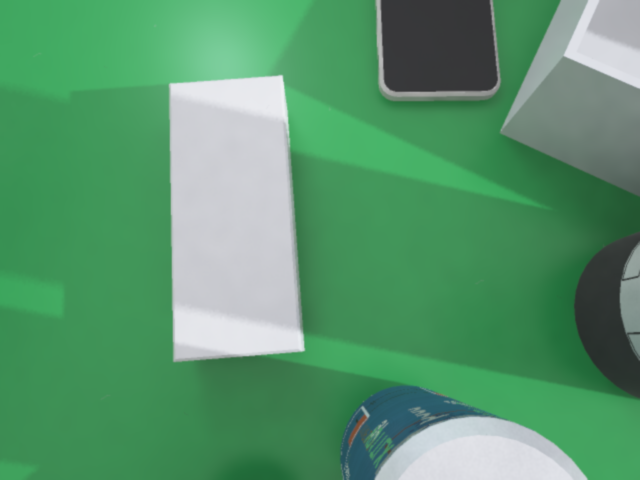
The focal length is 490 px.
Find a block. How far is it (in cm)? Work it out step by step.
Position in the image: (233, 221)
Opposite edges: (219, 80), (239, 356)
Span in the image = √((239 - 219)² + (356 - 80)²) = 277 px
Physical span ≈ 13.3 cm
Depth = focal length · physical span / span in the image = 490 · 13.3 / 277 = 23.5 cm
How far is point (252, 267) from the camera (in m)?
0.223
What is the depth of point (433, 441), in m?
0.129
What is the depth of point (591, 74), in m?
0.206
